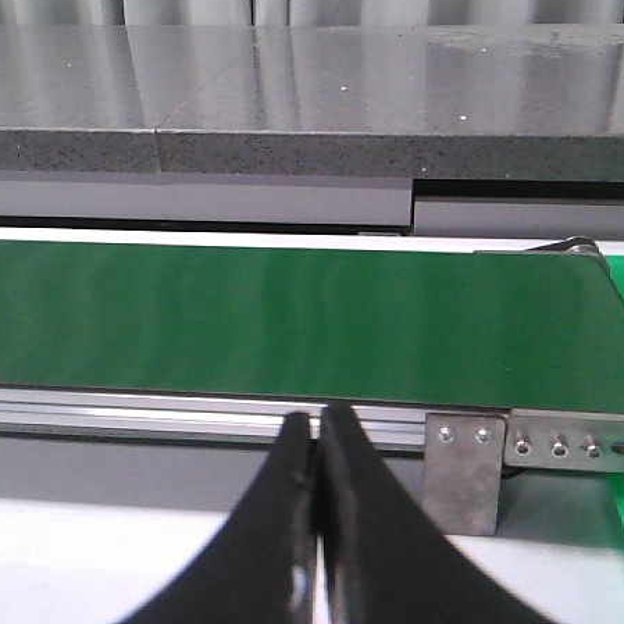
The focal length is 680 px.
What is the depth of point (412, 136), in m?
0.548
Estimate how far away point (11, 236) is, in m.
0.619
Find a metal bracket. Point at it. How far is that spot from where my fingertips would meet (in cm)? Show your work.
Where the fingertips would meet: at (326, 460), depth ≈ 11.7 cm
Metal bracket: at (463, 444), depth ≈ 28.8 cm
Forward = object depth − fingertip depth = 28.8 − 11.7 = 17.1 cm
Right of the fingertips ≈ 5.9 cm
Down from the fingertips ≈ 3.9 cm
Distance = √(forward² + right² + down²) = √(17.1² + 5.9² + 3.9²) = 18.5 cm
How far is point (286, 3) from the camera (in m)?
1.156
